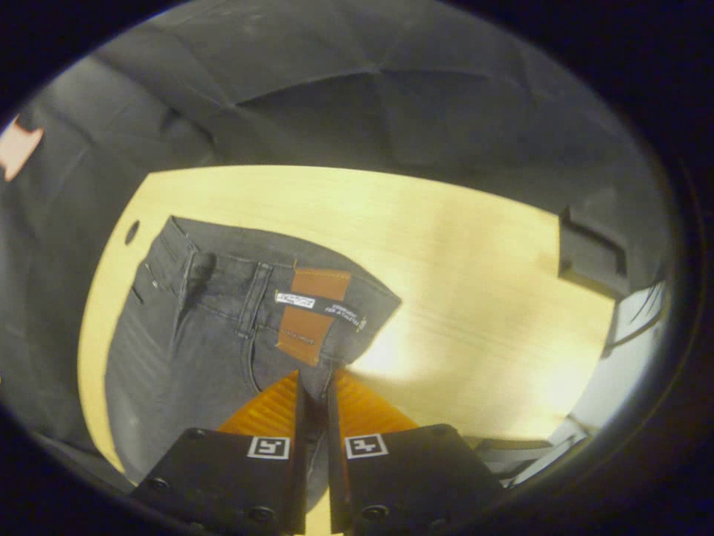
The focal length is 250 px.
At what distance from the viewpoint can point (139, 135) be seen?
33.7 cm

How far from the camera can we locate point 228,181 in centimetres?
26.4

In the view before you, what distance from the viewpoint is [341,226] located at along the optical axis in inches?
7.56

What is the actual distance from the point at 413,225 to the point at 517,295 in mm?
94

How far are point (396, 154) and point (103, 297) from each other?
2.431ft

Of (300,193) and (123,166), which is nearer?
(300,193)

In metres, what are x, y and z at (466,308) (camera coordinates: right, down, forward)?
(0.073, 0.028, 0.149)

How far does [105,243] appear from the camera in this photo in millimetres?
384

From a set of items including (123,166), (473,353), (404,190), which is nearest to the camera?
(473,353)

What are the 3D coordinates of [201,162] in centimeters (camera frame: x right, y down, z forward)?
(-43.7, -37.7, 56.3)

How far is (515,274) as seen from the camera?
148mm

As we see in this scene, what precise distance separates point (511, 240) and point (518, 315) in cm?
6.0

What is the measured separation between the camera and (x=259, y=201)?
0.229 meters

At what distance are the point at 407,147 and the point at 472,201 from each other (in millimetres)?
417

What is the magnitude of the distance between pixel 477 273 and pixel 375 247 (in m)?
0.075

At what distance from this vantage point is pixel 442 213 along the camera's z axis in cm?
17.6

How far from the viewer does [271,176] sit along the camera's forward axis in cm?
24.0

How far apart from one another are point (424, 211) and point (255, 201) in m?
0.165

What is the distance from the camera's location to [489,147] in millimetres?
419

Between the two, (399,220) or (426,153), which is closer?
(399,220)

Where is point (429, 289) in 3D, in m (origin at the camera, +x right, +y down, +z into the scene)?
(0.049, 0.015, 0.159)

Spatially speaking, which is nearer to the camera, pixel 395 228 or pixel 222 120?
pixel 395 228

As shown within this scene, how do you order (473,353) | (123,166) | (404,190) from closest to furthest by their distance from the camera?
(473,353) → (404,190) → (123,166)
